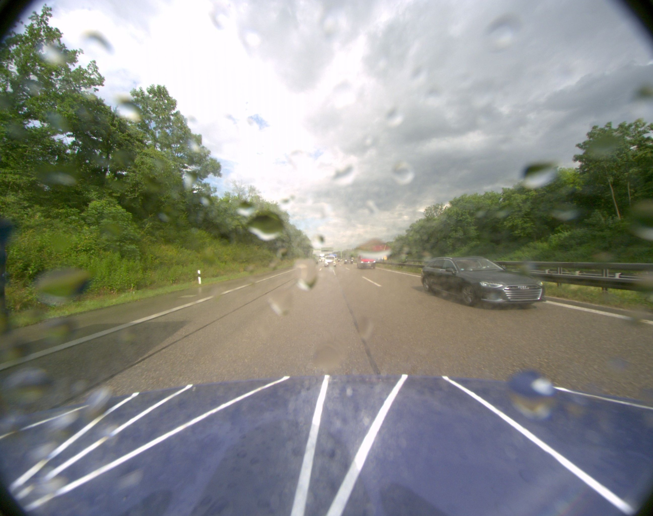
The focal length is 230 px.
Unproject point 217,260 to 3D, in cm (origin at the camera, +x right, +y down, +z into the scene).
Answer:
(-1185, 5, 2453)

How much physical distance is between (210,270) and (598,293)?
81.3 feet

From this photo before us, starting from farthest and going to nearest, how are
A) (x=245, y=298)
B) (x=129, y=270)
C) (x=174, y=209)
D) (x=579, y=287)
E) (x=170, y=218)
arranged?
1. (x=174, y=209)
2. (x=170, y=218)
3. (x=129, y=270)
4. (x=245, y=298)
5. (x=579, y=287)

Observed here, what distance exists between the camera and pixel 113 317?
23.9 feet

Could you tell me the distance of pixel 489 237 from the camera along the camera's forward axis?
60.3 m

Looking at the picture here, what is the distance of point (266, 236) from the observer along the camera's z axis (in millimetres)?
59151

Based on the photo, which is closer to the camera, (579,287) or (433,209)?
(579,287)

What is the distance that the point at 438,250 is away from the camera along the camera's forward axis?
76.7 meters

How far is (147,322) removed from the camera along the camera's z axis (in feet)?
21.1

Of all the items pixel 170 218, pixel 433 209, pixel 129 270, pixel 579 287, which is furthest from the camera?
pixel 433 209

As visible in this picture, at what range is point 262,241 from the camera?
49902 millimetres

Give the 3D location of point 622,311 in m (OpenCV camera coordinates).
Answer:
(7.49, 1.30, 5.83)

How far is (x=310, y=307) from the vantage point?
25.3 feet

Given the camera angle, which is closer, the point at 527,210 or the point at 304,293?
the point at 304,293

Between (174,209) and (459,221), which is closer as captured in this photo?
(174,209)

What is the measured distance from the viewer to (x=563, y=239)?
35.2 m

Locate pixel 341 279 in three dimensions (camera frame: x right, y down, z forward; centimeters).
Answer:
(103, 142, 1705)

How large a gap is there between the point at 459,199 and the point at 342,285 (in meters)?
61.3

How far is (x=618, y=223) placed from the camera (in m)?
29.6

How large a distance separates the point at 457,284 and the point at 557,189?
49.7 metres

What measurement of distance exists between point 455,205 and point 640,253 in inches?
1608

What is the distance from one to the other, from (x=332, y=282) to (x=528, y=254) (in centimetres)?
3996

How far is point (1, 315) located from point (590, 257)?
44503 mm
